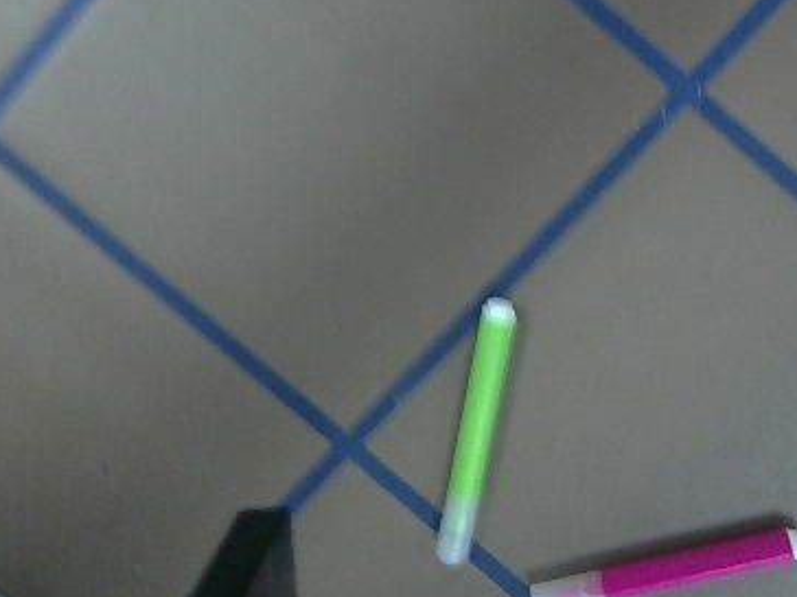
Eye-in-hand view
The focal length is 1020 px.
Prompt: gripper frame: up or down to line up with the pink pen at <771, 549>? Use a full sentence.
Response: In the gripper frame, pointing straight at the pink pen at <771, 549> requires the gripper to move down.

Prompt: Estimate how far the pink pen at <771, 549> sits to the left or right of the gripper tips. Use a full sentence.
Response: Taken left-right from the claw, the pink pen at <771, 549> is located 4.1 in to the right.

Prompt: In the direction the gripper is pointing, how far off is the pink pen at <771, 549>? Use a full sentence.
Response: Projected onto the approach axis, the distance from the fingertips to the pink pen at <771, 549> comes to 11.9 in.

